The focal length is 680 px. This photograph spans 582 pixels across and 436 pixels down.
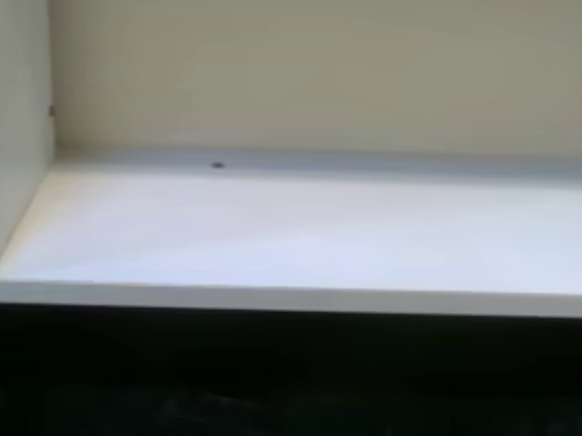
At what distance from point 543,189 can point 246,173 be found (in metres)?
0.195

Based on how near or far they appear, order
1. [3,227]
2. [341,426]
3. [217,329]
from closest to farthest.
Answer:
[3,227]
[341,426]
[217,329]

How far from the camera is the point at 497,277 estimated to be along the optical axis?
0.345 m

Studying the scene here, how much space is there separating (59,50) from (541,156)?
35.3 cm

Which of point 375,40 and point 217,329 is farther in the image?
point 375,40

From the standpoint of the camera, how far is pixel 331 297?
0.319 metres

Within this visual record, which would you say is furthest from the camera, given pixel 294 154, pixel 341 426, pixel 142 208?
pixel 294 154

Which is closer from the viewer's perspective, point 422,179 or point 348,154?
point 422,179

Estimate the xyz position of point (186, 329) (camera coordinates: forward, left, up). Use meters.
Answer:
(0.427, 0.068, -0.071)

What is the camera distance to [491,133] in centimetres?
51.9

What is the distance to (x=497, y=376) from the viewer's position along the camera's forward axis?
1.344 feet

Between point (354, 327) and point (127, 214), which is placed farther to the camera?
point (354, 327)

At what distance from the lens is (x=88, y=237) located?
0.341 meters

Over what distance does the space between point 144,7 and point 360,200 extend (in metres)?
0.189

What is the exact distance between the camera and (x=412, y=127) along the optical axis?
1.669 feet

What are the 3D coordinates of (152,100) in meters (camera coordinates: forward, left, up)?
(0.471, 0.097, 0.081)

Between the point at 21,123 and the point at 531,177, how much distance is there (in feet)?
1.103

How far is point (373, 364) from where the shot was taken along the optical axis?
1.350ft

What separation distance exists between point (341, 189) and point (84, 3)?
20.6cm

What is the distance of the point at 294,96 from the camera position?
0.486 meters

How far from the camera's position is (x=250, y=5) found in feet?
1.499

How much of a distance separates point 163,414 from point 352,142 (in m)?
0.248

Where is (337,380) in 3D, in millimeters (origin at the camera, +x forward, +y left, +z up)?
(393, -26, -94)
